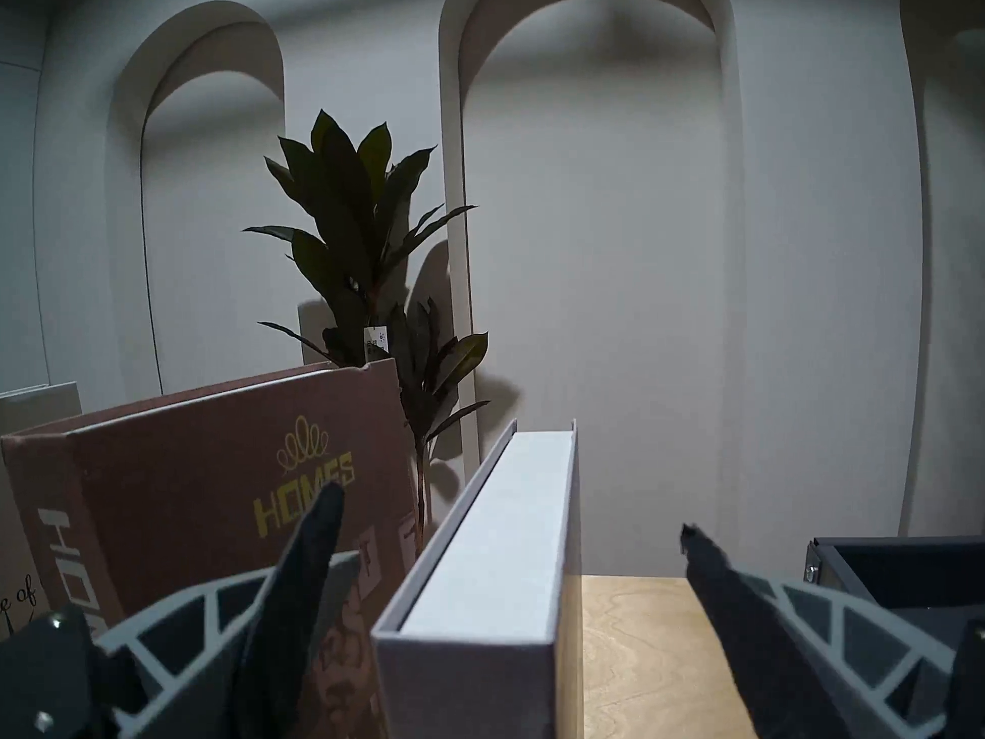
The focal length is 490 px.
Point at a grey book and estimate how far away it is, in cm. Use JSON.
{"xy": [497, 630], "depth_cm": 7.7}
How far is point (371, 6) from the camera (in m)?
1.223
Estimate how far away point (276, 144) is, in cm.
152.3
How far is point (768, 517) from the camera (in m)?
1.361
